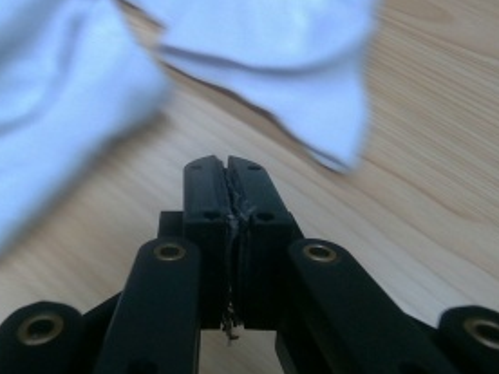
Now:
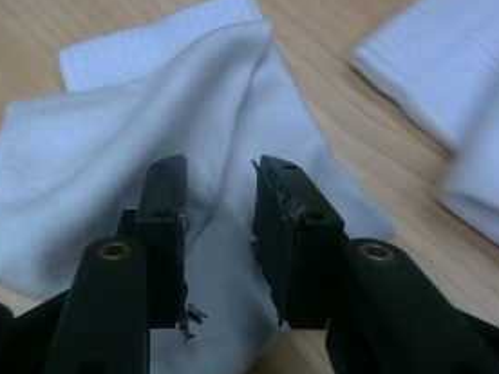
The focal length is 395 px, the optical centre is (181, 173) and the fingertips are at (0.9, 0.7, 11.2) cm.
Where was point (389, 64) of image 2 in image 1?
out of view
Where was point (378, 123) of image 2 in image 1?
[135, 26]
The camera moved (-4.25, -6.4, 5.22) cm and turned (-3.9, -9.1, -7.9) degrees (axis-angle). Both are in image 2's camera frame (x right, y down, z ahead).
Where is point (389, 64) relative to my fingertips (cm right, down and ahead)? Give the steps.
In image 1: out of view, so can't triangulate
Depth ≈ 12.2 cm
Right of the camera = (x - centre x) × depth / focal length = (389 - 181) × 12.2 / 395 = 6.4 cm
Down from the camera = (y - centre y) × depth / focal length = (64 - 173) × 12.2 / 395 = -3.4 cm
From the fingertips = (right, down, depth) - fingertips = (6.4, -3.4, 12.2) - (0.9, 0.7, 11.2) = (5.5, -4.1, 1.0) cm
If I closed now, would that point be between the fingertips? no
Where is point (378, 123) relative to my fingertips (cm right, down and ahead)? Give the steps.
In image 1: (135, 26)
Lens distortion: small
With the camera's turn undone = (135, 26) rotated by (3.9, 9.1, 7.9) degrees = (220, -6)
Disparity in x = 220 - 378 = -158 px
Pixels from centre = 220 - 181 = 39 px
Depth = (focal length × move right - pixels from centre × move ahead) / disparity = (395 × (-4.25) - 39 × 5.22) / (-158) = (-1678.75 - 203.58) / (-158) = -1882.33 / (-158) = 11.9 cm
Right of the camera = (x - centre x) × depth / focal length = (378 - 181) × 11.9 / 395 = 5.9 cm
Down from the camera = (y - centre y) × depth / focal length = (123 - 173) × 11.9 / 395 = -1.5 cm
From the fingertips = (right, down, depth) - fingertips = (5.9, -1.5, 11.9) - (0.9, 0.7, 11.2) = (5.0, -2.2, 0.7) cm
If I closed now, would that point be between the fingertips? no
